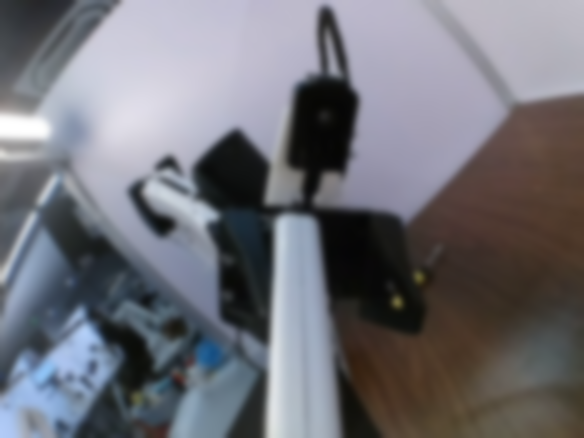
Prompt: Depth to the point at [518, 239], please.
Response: about 13.8 inches

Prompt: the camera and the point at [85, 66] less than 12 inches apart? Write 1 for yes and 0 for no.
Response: 0

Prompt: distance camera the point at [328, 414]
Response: about 2.2 inches

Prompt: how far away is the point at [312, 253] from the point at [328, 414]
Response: about 2.1 inches

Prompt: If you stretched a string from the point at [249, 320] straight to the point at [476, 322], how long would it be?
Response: about 12.0 inches

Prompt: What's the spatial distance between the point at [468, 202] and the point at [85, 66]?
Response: about 38.5 inches

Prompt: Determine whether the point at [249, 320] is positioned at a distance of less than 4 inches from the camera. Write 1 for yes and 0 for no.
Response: 0

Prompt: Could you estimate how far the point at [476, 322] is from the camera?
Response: about 12.4 inches

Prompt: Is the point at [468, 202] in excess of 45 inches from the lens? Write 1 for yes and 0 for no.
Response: 0

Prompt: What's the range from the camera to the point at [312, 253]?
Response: about 4.0 inches

